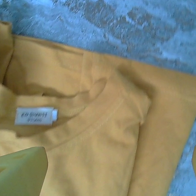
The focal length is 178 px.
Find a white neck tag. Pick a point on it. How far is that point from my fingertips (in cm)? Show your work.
Where the fingertips would meet: pixel (120, 154), depth ~ 9.3 cm
White neck tag: pixel (36, 115), depth ~ 17.9 cm
Ahead = object depth - fingertip depth = 17.9 - 9.3 = 8.6 cm
Right of the fingertips ~ -8.4 cm
Down from the fingertips ~ -0.6 cm
Straight-line distance = sqrt(ahead**2 + right**2 + down**2) = sqrt(8.6**2 + (-8.4)**2 + (-0.6)**2) = 12.0 cm
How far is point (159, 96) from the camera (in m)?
0.162
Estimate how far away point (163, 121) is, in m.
0.164
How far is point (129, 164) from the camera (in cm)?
16.1
